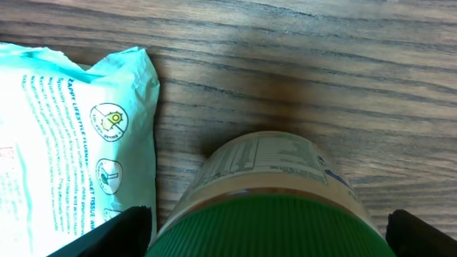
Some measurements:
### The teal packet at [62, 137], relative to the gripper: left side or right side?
left

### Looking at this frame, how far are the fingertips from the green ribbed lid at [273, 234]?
approx. 3.5 cm

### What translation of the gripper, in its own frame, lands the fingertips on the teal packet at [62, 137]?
left by 7.1 cm; up by 2.5 cm; forward by 1.4 cm

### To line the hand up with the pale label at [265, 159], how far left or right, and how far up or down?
left by 0.1 cm; up by 2.2 cm

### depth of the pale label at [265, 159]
approx. 9.0 cm

